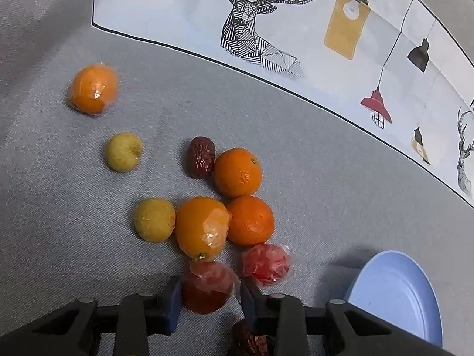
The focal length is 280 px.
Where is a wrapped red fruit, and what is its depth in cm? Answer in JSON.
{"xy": [208, 286], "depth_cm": 14.5}
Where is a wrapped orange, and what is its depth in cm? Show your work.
Position in the image: (203, 227)
Endpoints: (197, 259), (206, 196)
Size in pixels = √((206 - 197)² + (259 - 196)²) = 64 px
Physical size ≈ 3.9 cm
Depth = focal length × physical size / size in pixels = 280 × 3.9 / 64 = 17.1 cm
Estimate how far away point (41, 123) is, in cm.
17.0
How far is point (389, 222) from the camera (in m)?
0.285
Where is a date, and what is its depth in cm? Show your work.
Position in the image: (201, 156)
Endpoints: (195, 178), (205, 137)
Size in pixels = √((205 - 195)² + (178 - 137)²) = 42 px
Physical size ≈ 3.2 cm
Depth = focal length × physical size / size in pixels = 280 × 3.2 / 42 = 21.3 cm
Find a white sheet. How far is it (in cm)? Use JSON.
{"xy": [184, 9], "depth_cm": 27.8}
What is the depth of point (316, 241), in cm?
22.9
